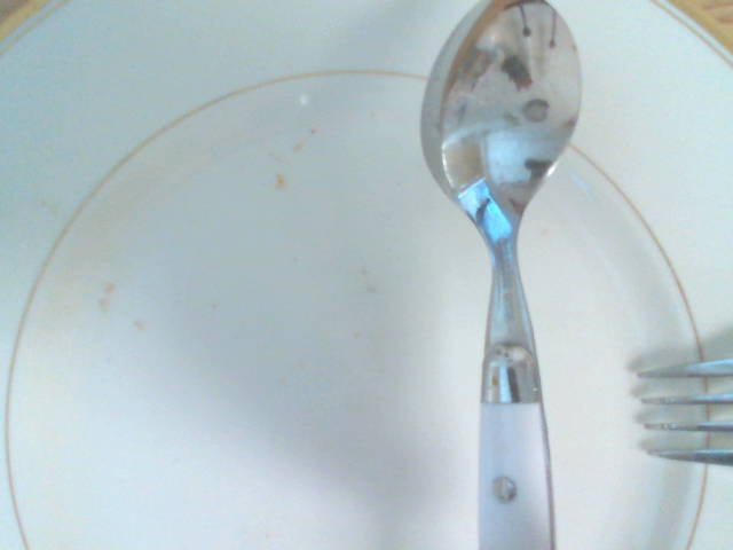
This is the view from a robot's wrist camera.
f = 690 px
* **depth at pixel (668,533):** 18 centimeters
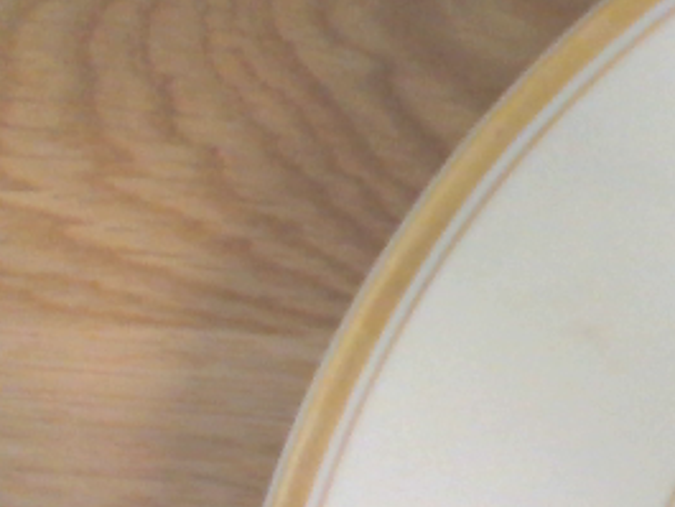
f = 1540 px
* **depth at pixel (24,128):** 21 centimeters
